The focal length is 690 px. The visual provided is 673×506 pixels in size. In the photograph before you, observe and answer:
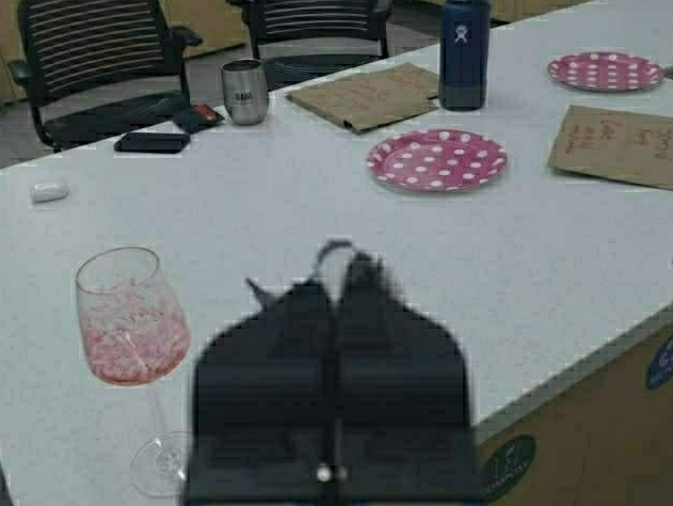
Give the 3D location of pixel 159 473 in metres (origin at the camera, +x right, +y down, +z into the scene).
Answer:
(-0.155, 0.194, 0.614)

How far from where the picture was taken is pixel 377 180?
1026 millimetres

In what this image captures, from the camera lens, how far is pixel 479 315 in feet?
2.46

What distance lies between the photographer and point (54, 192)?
107.7cm

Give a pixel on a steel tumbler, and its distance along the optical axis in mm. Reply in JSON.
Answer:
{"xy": [245, 92], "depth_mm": 1199}

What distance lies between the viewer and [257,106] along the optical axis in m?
1.22

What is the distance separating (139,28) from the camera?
219.8cm

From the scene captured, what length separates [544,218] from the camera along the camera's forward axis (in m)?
0.90

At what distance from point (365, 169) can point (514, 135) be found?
26.4 cm

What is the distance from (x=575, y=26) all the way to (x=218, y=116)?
898 mm

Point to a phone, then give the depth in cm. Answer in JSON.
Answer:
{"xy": [150, 143], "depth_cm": 120.1}

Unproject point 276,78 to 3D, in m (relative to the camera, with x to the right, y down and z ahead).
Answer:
(-0.206, -0.604, 2.372)

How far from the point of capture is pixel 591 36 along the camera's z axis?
4.986 feet

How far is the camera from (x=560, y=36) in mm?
1536

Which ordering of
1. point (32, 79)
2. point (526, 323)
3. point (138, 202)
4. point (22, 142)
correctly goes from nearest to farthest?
1. point (526, 323)
2. point (138, 202)
3. point (32, 79)
4. point (22, 142)

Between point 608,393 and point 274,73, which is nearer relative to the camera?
point 608,393

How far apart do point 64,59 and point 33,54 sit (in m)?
0.11

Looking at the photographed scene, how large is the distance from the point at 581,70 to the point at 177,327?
1084 mm

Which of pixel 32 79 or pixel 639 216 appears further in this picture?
pixel 32 79
